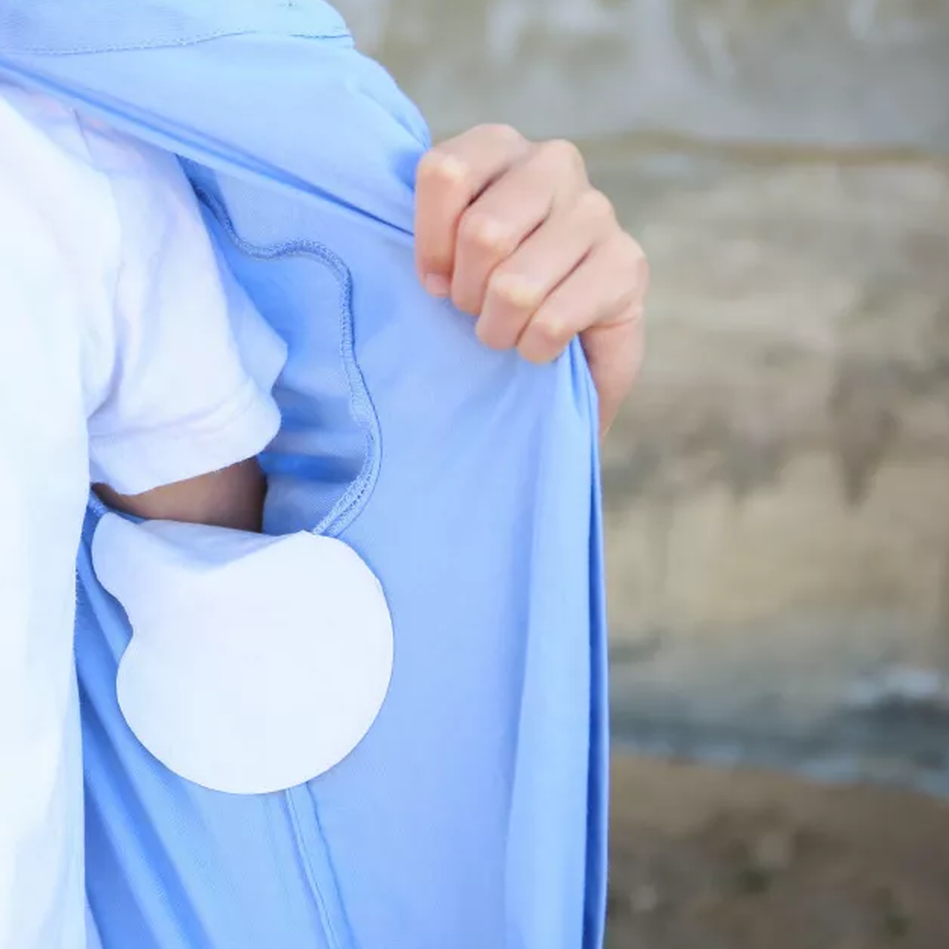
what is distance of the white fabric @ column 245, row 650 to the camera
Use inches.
About 38.7 inches.

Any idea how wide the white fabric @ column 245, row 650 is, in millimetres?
Around 134 millimetres, I'd say.

